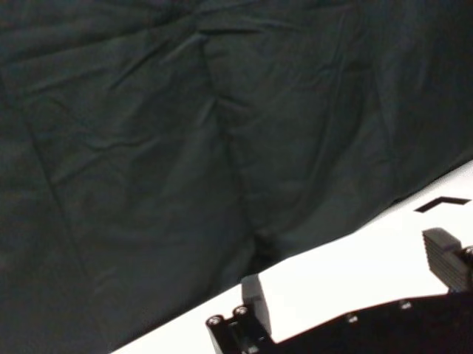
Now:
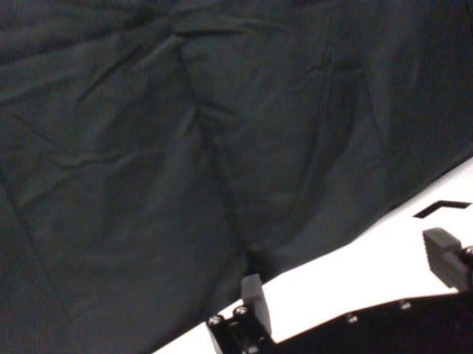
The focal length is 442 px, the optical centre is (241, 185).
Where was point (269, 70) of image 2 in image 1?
[283, 67]
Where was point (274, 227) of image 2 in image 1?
[282, 214]
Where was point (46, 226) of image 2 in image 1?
[76, 201]
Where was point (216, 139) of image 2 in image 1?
[231, 129]
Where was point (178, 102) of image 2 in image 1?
[198, 94]
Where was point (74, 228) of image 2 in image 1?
[100, 205]
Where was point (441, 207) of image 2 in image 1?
[442, 203]
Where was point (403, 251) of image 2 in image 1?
[401, 241]
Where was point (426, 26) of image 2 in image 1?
[436, 30]
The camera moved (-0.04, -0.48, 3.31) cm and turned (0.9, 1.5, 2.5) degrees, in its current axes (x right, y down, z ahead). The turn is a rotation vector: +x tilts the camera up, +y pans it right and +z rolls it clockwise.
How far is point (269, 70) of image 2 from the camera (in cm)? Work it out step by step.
In image 1: (283, 67)
Lens distortion: small
Corrected for the turn = (283, 67) rotated by (-0.9, -1.5, -2.5) degrees = (266, 73)
Parallax in x = 266 - 269 = -3 px, too small to triangulate
Estimated depth: about 40.5 cm
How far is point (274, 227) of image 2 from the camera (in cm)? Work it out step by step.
In image 1: (282, 214)
Lens distortion: small
Corrected for the turn = (282, 214) rotated by (-0.9, -1.5, -2.5) degrees = (272, 219)
Parallax in y = 219 - 227 = -8 px, too small to triangulate
Estimated depth: about 44.9 cm
